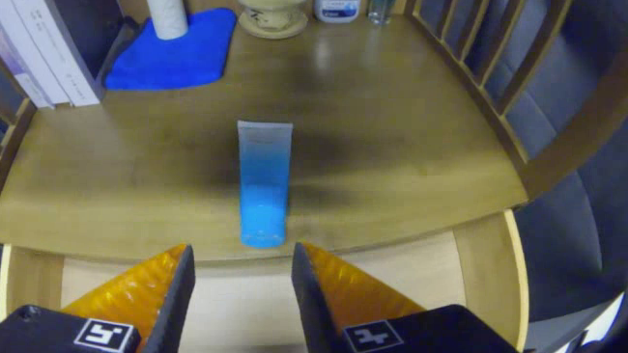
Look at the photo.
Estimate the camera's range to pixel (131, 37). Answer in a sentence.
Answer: Its depth is about 306 millimeters.
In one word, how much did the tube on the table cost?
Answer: Unknown
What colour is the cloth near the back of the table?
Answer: The cloth is bright blue.
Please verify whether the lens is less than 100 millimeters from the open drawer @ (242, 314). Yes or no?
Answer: No.
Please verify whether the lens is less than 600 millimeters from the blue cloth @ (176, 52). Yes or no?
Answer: Yes.
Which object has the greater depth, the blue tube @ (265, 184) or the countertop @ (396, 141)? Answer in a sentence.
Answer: The countertop is further.
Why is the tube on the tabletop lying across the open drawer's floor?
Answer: It isn't; it's on the tabletop.
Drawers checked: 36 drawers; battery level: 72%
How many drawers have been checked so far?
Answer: 36 drawers
